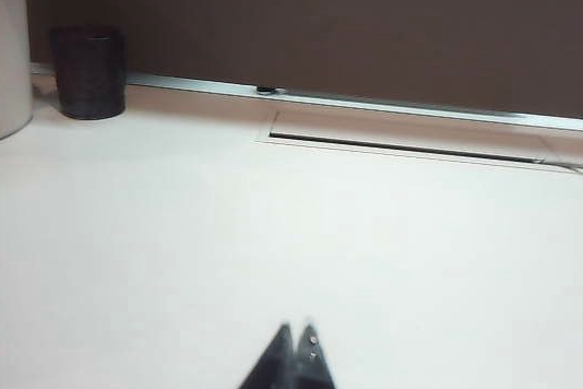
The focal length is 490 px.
Operator: Starting at the middle of the photo, does the path to the dark cup head away from or towards the left border?
[A] towards
[B] away from
Robot: [A]
Operator: Suppose another picture is butted against this photo's right edge. Is the dark cup nearer that shared border than the opposite edge?
[A] yes
[B] no
Robot: [B]
